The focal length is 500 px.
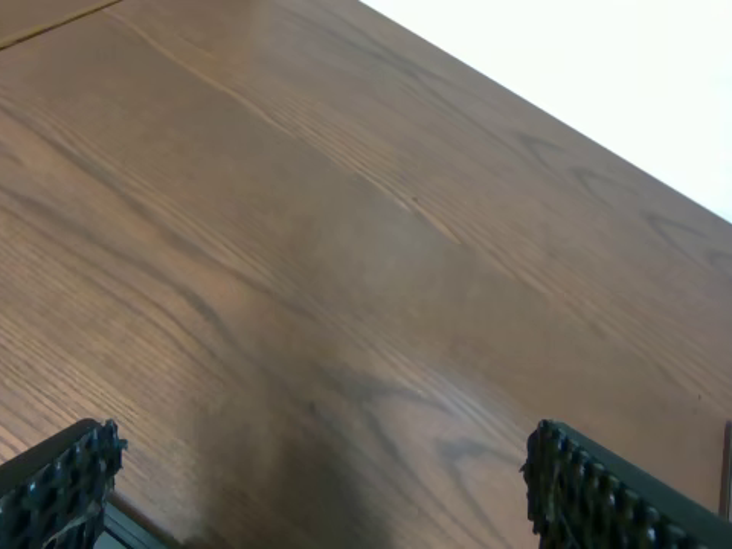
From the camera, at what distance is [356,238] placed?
19.93 inches

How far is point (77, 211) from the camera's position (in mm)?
421

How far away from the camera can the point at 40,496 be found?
0.229ft

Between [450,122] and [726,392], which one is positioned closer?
[726,392]

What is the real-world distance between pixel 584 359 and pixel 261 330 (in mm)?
327

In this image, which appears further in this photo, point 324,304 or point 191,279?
point 324,304

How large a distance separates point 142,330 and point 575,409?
0.394 meters

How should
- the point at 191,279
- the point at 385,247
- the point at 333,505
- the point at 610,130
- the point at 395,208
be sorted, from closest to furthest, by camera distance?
the point at 333,505, the point at 191,279, the point at 385,247, the point at 395,208, the point at 610,130

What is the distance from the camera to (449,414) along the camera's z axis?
432 millimetres

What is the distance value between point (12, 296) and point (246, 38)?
1.450ft

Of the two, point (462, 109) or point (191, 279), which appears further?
point (462, 109)

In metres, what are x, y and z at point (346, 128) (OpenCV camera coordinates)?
(-0.024, -0.176, 0.598)

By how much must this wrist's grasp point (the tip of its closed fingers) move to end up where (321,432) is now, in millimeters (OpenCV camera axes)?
(-27, 90, 291)

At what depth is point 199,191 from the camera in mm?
476

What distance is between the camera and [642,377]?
0.529 metres

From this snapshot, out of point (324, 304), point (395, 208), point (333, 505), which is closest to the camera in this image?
point (333, 505)

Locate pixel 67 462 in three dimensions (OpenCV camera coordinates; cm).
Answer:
(-4.9, 3.1, 7.7)

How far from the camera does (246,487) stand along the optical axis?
34.6 centimetres

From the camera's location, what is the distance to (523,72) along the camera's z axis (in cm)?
74.4

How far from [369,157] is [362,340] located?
0.240 m

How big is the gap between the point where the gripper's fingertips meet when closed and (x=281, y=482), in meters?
0.292

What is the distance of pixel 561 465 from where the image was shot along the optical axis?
0.283 feet

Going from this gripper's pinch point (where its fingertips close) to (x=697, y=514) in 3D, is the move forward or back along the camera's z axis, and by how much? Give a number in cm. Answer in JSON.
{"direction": "back", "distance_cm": 3.0}

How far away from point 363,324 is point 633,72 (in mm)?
529

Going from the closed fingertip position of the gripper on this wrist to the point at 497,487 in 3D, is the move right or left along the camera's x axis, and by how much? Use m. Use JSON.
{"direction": "right", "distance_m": 0.115}

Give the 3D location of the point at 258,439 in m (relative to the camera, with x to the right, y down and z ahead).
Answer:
(-0.081, 0.125, 0.367)

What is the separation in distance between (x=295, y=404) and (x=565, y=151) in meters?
0.544
